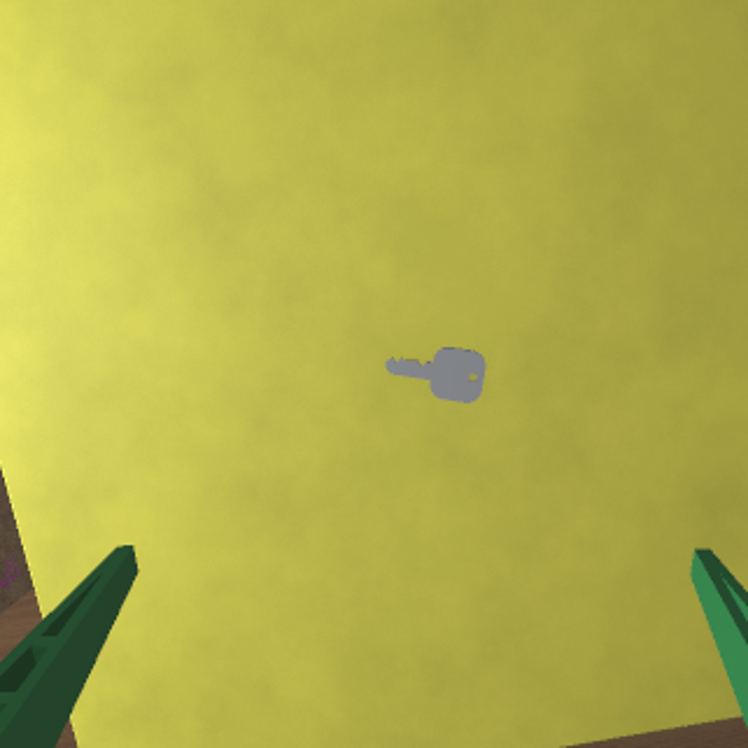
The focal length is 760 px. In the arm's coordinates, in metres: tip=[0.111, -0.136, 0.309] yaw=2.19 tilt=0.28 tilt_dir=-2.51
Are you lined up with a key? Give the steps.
Key: pixel (446, 374)
Going straight down, the gripper lands at: (434, 373)
Offset right in the image ≈ 0.006 m
Offset up in the image ≈ 0.000 m
Image right, in the arm's axes = (cos(yaw), sin(yaw)) = (cos(2.19), sin(2.19)) = (-0.580, 0.814)
Image up, in the arm's axes = (-sin(yaw), cos(yaw)) = (-0.814, -0.580)
Move = offset right · image right + offset up · image up = 0.006 · (-0.580, 0.814) + 0.000 · (-0.814, -0.580) = (-0.003, 0.005) m
Goal = tip + move = (0.111, -0.136) + (-0.003, 0.005) = (0.108, -0.131) m
Distance to move = √((-0.003)² + 0.005²) = 0.006 m
Lined up (within 0.02 m)? 0.006 < 0.02, so yes
